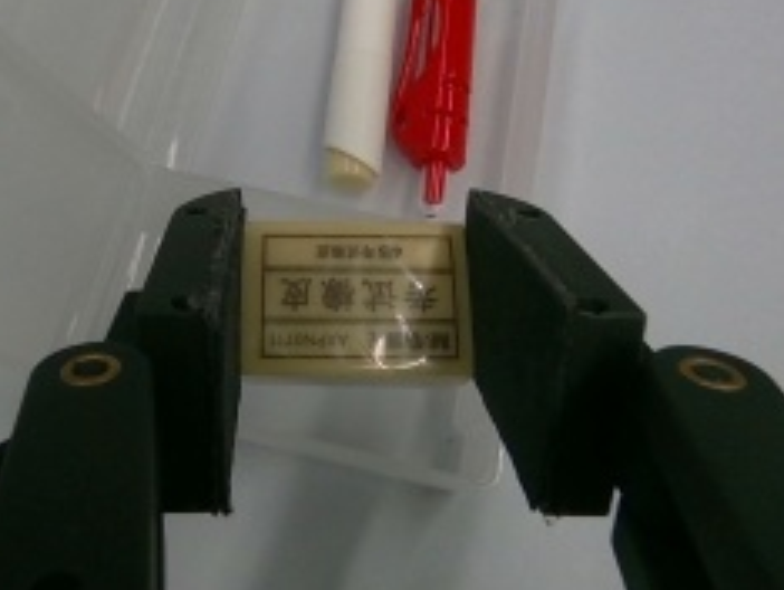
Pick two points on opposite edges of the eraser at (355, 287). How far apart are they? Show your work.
True span ~ 2.1 cm
Edge pixels: (355, 222), (355, 380)
Span in the image = 380 - 222 = 158 px
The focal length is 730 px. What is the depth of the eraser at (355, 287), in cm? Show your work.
Depth = focal length * true span / span in the image = 730 * 2.1 / 158 = 9.7 cm
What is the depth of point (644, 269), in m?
0.151
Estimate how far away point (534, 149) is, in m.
0.162
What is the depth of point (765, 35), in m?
0.172
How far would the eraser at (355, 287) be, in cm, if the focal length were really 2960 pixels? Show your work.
Depth = focal length * true span / span in the image = 2960 * 2.1 / 158 = 39.3 cm
